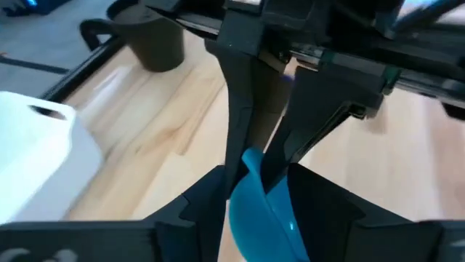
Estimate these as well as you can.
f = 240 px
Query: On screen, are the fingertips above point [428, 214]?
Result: Yes.
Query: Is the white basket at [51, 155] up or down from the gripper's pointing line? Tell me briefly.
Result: It's down in the gripper's frame.
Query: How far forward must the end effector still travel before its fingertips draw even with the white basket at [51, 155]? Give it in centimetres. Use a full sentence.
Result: Along the tool axis, the white basket at [51, 155] sits beyond the tool tip by 20.5 cm.
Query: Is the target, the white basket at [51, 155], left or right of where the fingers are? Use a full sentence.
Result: With respect to the fingers, the white basket at [51, 155] is located on the left.
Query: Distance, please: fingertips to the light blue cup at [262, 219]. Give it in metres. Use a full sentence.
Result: The gap from the gripper tips to the light blue cup at [262, 219] is around 0.021 m.
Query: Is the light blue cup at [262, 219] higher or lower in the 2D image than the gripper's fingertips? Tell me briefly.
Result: In the 2D image, the light blue cup at [262, 219] appears lower than the gripper's fingertips.
